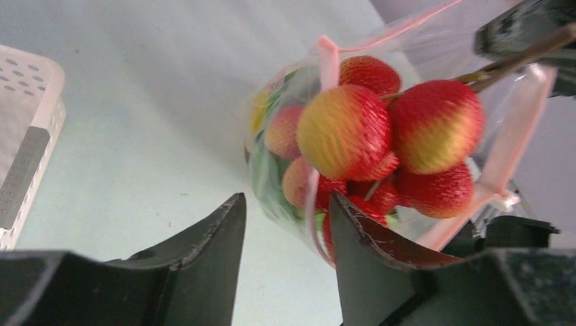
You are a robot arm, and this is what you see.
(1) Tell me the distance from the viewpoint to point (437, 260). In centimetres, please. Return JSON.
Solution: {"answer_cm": 6.7}
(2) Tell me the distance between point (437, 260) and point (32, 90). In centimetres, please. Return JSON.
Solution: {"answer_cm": 37.1}
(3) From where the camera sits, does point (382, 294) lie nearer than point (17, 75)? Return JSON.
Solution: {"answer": true}
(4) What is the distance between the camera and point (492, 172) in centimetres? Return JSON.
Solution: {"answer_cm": 17.3}
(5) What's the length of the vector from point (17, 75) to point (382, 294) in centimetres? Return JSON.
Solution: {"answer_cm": 35.4}
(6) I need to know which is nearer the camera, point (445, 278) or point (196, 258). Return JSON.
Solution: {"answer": "point (445, 278)"}
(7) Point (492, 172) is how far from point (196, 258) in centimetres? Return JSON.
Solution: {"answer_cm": 17.7}
